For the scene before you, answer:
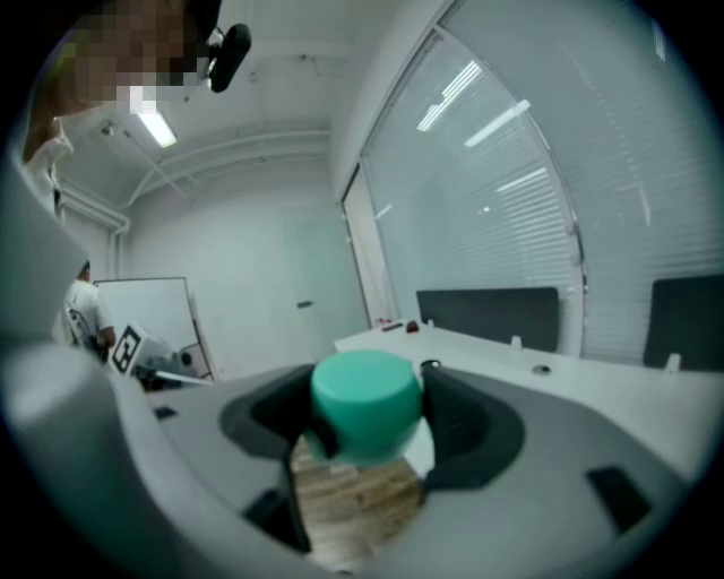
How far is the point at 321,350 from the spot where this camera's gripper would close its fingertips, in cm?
235.1

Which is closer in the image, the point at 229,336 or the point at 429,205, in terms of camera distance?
the point at 429,205

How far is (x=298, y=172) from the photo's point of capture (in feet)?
7.796

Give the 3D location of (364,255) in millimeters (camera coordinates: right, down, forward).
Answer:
(7, -446, 2513)

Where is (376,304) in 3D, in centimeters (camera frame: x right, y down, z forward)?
(18.5, 31.4, 264.3)

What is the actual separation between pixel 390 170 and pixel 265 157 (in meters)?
2.399

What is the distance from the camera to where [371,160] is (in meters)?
1.326

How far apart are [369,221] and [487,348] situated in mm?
1725

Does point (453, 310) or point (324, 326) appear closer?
point (453, 310)

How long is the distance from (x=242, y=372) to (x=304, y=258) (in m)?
1.909

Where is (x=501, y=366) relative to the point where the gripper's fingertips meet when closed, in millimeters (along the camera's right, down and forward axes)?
(493, 238, 364)

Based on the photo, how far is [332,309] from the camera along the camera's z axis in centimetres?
229.0

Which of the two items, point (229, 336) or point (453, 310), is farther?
point (229, 336)

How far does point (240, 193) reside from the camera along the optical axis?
2.100 m

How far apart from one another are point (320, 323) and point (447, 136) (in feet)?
7.470

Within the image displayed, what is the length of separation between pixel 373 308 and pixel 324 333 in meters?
0.854

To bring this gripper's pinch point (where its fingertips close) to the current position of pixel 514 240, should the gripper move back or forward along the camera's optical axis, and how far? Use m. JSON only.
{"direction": "forward", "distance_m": 0.403}

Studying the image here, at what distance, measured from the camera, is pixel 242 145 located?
5.979 feet

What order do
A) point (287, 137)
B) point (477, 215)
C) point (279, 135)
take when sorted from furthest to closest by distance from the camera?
point (287, 137)
point (279, 135)
point (477, 215)

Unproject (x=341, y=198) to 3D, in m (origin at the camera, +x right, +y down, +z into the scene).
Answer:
(-0.338, -1.253, 2.301)

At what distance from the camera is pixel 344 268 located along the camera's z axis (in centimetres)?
236.7

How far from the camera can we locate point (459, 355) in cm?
64.0

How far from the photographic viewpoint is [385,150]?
3.660 feet

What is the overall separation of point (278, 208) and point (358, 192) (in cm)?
125.9

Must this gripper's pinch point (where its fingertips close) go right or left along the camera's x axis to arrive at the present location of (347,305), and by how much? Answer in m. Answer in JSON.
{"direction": "left", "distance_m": 0.223}

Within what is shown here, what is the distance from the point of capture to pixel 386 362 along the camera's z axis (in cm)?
8.8

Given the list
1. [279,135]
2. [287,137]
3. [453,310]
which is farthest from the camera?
[287,137]
